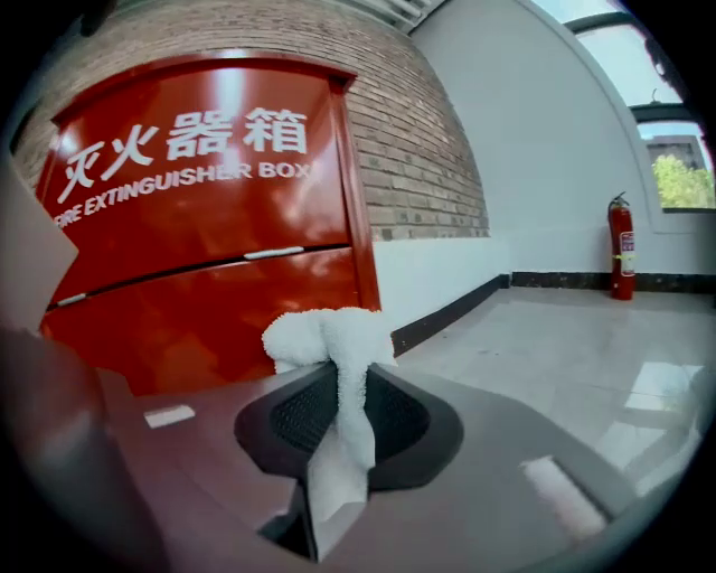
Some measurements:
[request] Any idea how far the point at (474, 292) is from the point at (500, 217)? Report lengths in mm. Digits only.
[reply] 640
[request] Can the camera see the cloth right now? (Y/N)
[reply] Y
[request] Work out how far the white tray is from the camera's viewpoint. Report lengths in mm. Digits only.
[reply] no white tray in view
